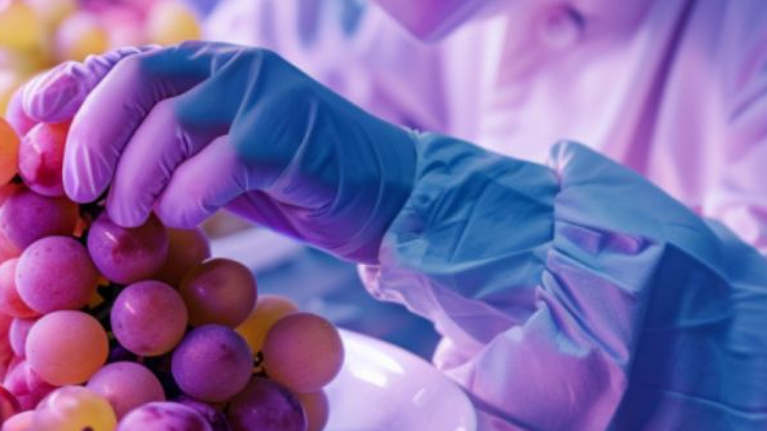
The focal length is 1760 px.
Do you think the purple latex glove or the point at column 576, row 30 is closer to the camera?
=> the purple latex glove
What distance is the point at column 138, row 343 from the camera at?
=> 23 inches
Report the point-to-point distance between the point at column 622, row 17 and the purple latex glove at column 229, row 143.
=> 15 inches
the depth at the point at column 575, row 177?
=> 26 inches
